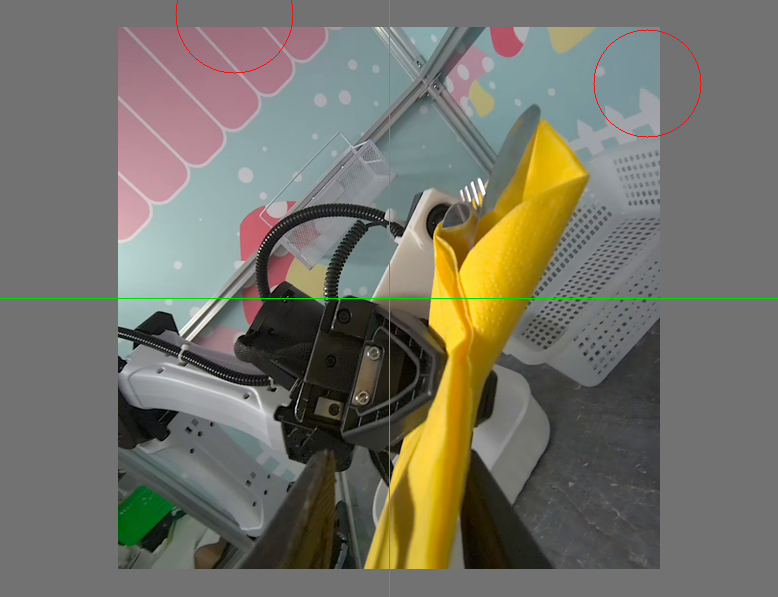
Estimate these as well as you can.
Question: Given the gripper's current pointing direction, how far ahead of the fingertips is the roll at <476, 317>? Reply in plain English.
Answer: I'd say 22 mm.

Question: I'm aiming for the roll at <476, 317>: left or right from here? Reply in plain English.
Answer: Right for the roll at <476, 317>.

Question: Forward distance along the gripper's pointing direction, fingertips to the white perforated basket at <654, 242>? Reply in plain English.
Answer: Looks like 255 mm.

